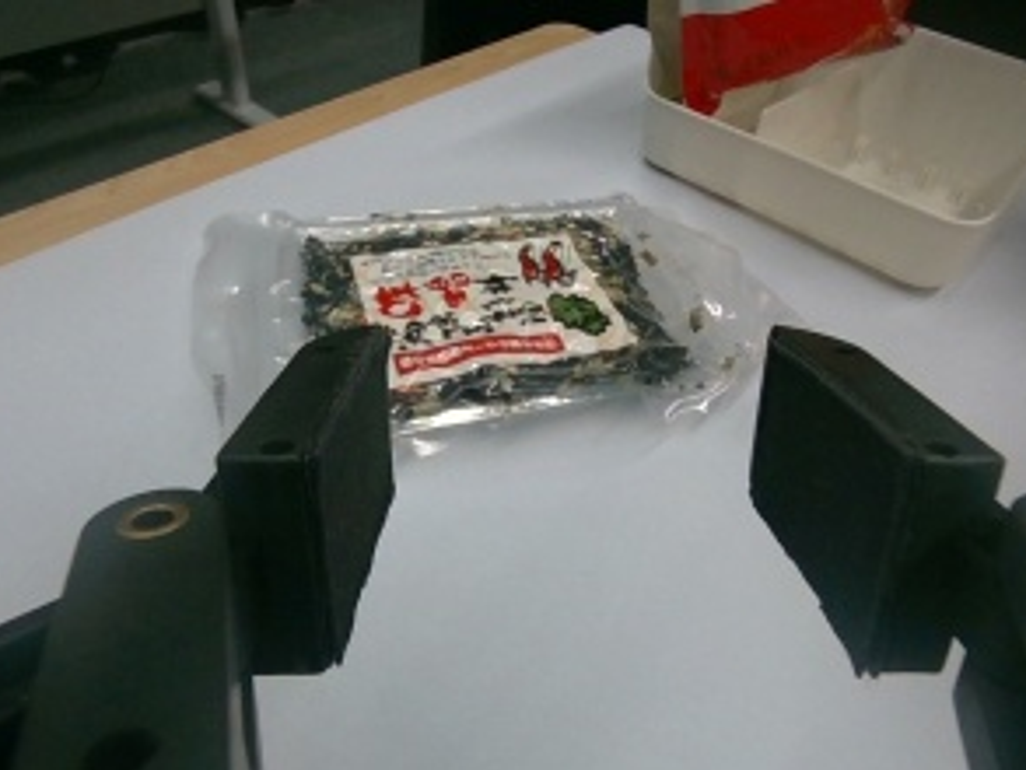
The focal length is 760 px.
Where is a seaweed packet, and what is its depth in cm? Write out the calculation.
Location: (551, 306)
Edge pixels: (193, 330), (774, 302)
Size in the image = √((774 - 193)² + (330 - 302)²) = 582 px
Physical size ≈ 28.0 cm
Distance from the camera = focal length · physical size / size in the image = 760 · 28.0 / 582 = 36.6 cm
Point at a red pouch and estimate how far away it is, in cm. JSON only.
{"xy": [754, 40], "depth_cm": 44.5}
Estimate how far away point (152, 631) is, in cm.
6.1
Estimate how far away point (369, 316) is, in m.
0.356
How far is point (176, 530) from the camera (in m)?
0.073
